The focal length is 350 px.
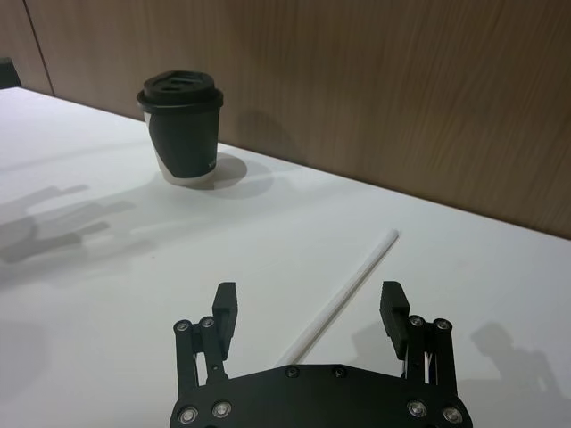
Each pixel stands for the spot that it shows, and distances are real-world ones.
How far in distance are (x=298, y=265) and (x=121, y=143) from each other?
0.325m

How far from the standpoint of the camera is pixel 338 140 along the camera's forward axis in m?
0.423

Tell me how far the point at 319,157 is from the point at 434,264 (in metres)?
0.194

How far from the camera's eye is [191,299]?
0.275 m

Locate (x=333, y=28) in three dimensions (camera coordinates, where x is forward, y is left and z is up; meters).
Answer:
(0.360, -0.048, 0.192)

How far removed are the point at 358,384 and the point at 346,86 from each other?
340 mm

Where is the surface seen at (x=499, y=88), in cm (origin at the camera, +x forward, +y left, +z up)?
(32.4, -19.8, 11.7)

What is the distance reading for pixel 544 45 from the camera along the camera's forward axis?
294mm

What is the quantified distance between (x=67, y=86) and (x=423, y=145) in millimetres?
576

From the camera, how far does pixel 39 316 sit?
9.94 inches

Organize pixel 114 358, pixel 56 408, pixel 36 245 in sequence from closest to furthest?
pixel 56 408
pixel 114 358
pixel 36 245

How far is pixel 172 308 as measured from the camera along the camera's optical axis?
26.5cm

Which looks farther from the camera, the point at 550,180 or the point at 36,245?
the point at 550,180

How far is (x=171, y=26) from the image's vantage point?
440 millimetres

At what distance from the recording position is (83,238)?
321 mm

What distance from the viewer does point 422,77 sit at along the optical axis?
347mm

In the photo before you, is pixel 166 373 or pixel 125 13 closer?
pixel 166 373

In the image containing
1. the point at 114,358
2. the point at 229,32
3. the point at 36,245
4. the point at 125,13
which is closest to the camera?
the point at 114,358

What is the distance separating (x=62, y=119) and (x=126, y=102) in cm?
10.0

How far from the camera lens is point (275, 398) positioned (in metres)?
0.106

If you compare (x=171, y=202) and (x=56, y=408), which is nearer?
(x=56, y=408)

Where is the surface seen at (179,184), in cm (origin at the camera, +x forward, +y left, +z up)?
(40.0, 12.3, 3.4)

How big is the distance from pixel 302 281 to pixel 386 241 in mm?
102
